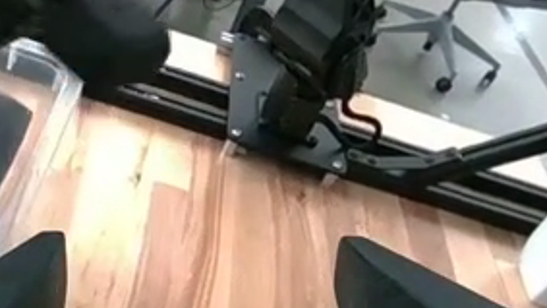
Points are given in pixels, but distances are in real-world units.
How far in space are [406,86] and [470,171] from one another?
240.6cm

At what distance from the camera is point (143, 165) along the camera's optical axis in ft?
1.868

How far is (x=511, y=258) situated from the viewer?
0.686 metres

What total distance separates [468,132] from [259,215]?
384 mm

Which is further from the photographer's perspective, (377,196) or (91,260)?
(377,196)

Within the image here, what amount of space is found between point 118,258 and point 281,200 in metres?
0.188

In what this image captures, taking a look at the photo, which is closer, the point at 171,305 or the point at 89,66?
the point at 89,66

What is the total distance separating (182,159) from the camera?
0.598 m

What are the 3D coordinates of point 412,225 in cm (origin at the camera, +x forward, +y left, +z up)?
(66.4, -13.6, -7.2)

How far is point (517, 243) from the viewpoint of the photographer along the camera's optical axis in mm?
713

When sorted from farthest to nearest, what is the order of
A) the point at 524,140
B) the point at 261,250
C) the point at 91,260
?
1. the point at 524,140
2. the point at 261,250
3. the point at 91,260

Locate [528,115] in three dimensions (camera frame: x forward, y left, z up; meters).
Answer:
(3.205, -1.174, 0.181)

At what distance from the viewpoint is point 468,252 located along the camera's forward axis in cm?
66.4

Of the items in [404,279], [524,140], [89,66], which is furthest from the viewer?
[524,140]

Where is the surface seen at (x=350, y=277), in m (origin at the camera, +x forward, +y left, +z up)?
(0.105, -0.012, -0.020)

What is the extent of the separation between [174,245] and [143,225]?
3.1 centimetres

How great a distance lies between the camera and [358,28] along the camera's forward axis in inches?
22.45

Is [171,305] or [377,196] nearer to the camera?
[171,305]

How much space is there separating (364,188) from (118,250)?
29.2cm

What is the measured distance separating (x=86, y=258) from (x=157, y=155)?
151mm

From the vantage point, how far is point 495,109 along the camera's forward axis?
3.115 metres

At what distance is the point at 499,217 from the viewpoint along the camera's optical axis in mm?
717

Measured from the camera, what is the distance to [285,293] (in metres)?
0.523
